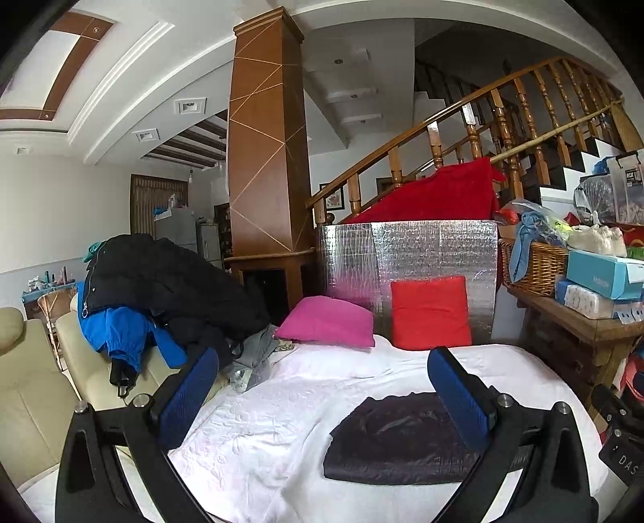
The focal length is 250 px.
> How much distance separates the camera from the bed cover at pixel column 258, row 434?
56.3 centimetres
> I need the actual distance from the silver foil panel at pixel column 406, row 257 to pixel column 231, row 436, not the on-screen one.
113.8 centimetres
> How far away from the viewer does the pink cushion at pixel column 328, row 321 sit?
98.2 centimetres
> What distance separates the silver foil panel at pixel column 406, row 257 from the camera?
125.7 centimetres
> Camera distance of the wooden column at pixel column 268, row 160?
117.5 centimetres
